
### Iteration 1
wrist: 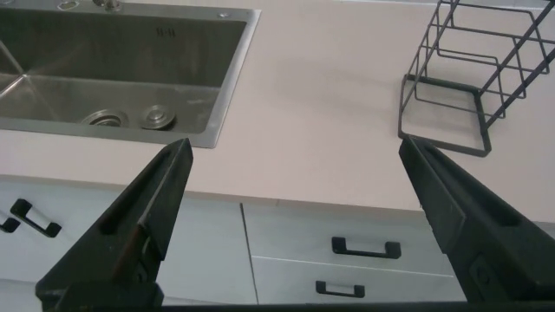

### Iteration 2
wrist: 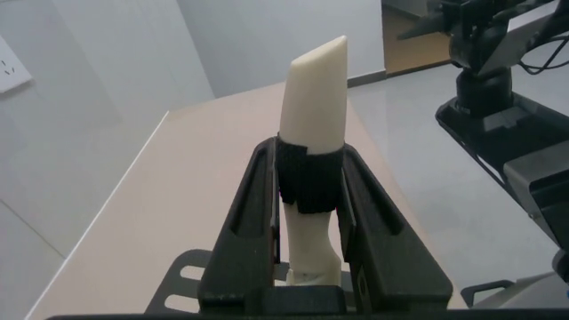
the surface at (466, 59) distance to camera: 48 centimeters
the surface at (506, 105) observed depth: 51 centimeters
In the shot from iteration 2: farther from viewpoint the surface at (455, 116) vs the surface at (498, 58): the surface at (455, 116)
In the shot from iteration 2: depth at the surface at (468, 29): 45 centimeters
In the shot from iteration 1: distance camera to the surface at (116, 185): 36 centimeters
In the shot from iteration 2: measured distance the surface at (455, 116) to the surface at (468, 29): 17 centimeters
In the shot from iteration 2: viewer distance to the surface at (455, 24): 45 centimeters
